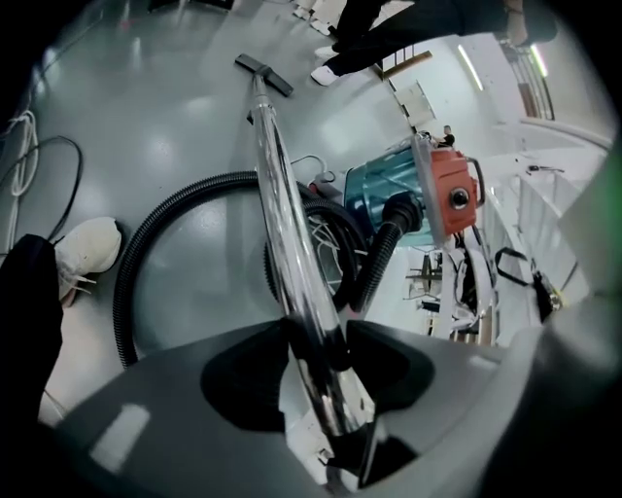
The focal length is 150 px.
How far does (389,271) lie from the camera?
3.559 ft

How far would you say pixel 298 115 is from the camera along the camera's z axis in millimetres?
454

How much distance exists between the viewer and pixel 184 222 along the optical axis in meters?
0.247

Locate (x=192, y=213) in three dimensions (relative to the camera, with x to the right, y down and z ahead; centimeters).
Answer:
(-26.0, -7.8, 25.9)

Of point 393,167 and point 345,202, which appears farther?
point 345,202

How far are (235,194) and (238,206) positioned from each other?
0.108ft

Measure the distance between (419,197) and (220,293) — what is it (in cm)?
47.9

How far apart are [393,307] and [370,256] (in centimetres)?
121.9

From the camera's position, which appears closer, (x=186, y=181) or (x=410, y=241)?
(x=186, y=181)

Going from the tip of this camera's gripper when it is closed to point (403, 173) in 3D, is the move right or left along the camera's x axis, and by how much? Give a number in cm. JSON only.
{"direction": "right", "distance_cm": 19.9}

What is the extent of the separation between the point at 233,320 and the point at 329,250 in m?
0.355

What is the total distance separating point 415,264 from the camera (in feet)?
5.936

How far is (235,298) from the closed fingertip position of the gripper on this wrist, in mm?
282

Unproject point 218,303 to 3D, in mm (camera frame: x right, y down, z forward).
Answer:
(-213, 122, 283)

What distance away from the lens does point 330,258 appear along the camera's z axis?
501 mm

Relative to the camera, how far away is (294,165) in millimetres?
434

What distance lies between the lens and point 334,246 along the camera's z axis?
46.6cm

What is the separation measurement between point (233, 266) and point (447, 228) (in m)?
0.492

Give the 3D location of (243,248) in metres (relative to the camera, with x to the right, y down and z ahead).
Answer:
(-0.166, -0.003, 0.328)

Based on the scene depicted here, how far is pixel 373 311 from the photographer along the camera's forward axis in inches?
35.25

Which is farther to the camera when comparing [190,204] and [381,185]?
[381,185]

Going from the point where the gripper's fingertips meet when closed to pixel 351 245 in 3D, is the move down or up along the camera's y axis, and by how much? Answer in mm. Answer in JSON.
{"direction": "up", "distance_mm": 64}

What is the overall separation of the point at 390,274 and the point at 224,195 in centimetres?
119.4

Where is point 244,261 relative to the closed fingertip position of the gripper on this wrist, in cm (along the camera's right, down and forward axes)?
(-17.2, -2.6, 21.8)

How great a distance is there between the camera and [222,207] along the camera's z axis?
29.9 centimetres
